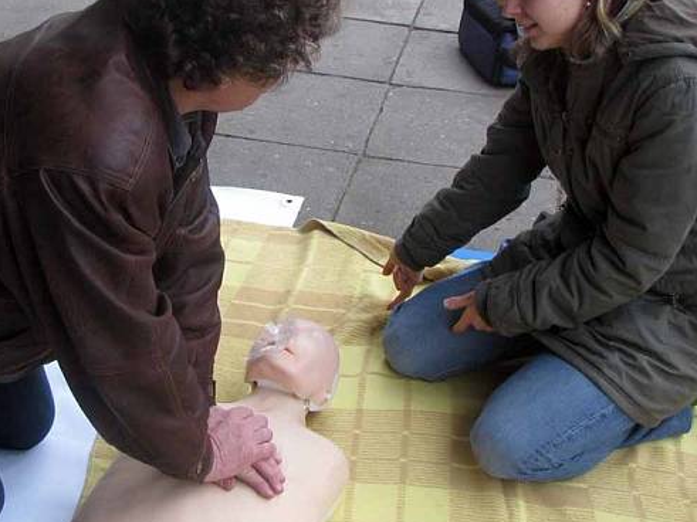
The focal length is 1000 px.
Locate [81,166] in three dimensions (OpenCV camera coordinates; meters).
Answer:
(-0.37, -0.13, 1.40)

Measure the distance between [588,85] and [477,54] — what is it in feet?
7.72

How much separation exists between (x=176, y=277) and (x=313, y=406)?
2.01ft

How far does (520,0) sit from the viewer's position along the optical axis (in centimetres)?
199

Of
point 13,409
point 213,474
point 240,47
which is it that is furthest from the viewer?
point 13,409

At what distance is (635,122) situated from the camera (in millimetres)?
2021

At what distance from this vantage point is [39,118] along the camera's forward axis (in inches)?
55.5

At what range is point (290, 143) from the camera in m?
3.85

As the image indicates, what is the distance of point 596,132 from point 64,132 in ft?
3.82

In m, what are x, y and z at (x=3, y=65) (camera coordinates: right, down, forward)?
(-0.52, -0.29, 1.49)

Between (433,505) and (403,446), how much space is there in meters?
0.20

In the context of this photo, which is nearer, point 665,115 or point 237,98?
point 237,98

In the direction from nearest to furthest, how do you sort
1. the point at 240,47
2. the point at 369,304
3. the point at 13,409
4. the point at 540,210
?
1. the point at 240,47
2. the point at 13,409
3. the point at 369,304
4. the point at 540,210

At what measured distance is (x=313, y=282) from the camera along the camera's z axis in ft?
9.77

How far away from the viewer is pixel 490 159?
256 centimetres

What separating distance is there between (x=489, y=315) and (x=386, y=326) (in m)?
0.44

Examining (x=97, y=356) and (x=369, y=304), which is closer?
(x=97, y=356)

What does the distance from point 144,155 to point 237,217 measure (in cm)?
185

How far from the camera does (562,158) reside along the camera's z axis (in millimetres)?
2275

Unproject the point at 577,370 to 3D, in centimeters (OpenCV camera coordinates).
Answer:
(52, 25, 231)

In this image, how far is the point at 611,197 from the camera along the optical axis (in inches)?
84.4

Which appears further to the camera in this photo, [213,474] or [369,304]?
[369,304]

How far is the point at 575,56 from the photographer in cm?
205
